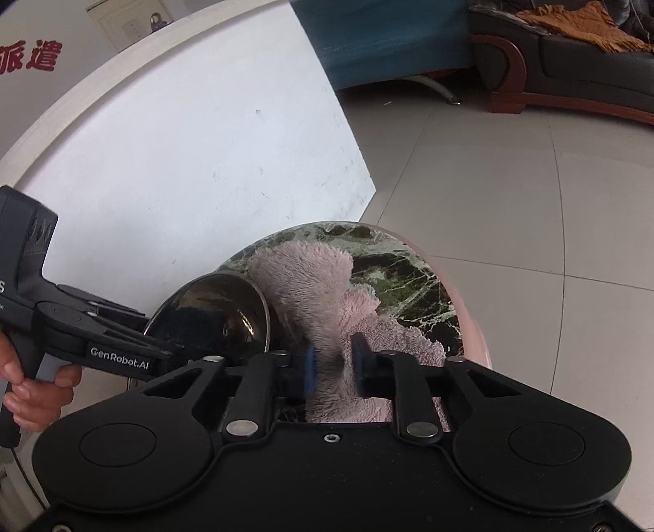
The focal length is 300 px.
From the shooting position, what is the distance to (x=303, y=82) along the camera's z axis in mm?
739

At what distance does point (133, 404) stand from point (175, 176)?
1.826ft

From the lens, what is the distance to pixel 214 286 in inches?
7.52

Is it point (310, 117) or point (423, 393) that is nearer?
point (423, 393)

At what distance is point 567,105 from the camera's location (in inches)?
35.84

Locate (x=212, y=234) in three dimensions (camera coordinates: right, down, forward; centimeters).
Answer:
(-25.4, -6.8, 60.2)

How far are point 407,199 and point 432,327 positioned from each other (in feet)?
3.027

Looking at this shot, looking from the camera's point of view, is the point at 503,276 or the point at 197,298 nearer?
the point at 197,298

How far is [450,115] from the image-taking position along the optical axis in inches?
51.25

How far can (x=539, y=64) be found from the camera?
2.806 feet

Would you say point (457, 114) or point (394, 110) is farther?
point (394, 110)

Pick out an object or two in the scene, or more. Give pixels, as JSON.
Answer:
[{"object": "cloth", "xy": [327, 303]}]

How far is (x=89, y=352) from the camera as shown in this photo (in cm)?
13.2

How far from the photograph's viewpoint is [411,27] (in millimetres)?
1263

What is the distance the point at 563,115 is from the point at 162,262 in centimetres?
161.3

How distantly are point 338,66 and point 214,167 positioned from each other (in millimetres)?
1367

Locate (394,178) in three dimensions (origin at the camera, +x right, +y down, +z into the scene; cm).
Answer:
(23.9, -34.9, 115.6)

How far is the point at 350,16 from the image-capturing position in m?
1.503
